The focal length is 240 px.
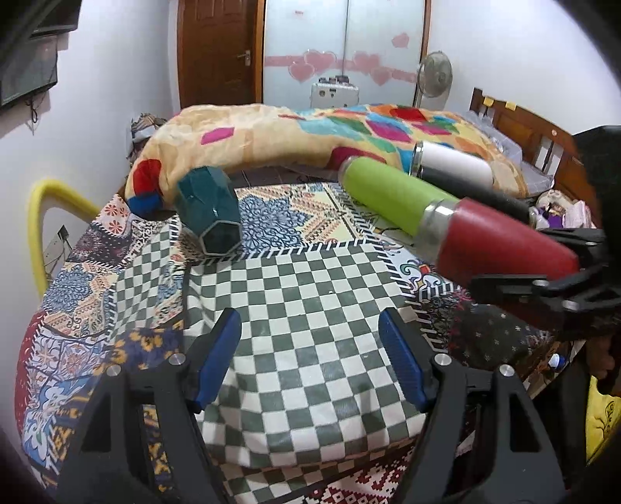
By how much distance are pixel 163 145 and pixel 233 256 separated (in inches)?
21.27

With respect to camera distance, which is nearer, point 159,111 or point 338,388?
point 338,388

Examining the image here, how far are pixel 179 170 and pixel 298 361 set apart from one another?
0.55m

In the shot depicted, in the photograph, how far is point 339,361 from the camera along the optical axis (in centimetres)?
15.2

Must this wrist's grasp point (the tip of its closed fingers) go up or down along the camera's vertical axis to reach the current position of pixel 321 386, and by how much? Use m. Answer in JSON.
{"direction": "down", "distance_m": 0.054}

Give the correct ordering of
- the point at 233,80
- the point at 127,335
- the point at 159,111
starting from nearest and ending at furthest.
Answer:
the point at 127,335 → the point at 159,111 → the point at 233,80

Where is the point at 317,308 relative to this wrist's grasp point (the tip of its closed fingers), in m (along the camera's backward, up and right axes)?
(-0.057, -0.012, 0.005)

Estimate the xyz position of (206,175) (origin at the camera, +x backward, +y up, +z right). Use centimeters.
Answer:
(-22.4, 7.8, -10.9)

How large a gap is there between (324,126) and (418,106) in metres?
1.77

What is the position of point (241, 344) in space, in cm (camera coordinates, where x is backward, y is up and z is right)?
(-16.0, -6.9, -5.1)

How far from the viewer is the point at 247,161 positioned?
18.92 inches

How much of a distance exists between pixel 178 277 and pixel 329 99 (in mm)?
1748

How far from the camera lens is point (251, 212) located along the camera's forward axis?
296 mm

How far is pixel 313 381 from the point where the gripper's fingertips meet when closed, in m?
0.05

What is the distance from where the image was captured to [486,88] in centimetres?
105.0

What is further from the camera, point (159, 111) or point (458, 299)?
point (159, 111)

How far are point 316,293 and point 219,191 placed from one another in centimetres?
13.3

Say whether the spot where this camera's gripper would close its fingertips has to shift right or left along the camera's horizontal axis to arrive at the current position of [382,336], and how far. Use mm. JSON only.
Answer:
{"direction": "right", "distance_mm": 34}

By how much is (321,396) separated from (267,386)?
0.04m

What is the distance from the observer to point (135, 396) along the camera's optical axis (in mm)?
53

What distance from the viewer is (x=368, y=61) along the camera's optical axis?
5.183 feet

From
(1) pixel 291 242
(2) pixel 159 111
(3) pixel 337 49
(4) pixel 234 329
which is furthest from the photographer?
(2) pixel 159 111

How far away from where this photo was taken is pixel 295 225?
0.900ft

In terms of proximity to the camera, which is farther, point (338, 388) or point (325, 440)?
point (338, 388)

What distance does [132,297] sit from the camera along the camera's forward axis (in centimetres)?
23.0

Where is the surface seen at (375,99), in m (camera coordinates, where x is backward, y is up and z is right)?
(-1.832, 1.390, 0.589)

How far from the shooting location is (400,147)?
0.66 metres
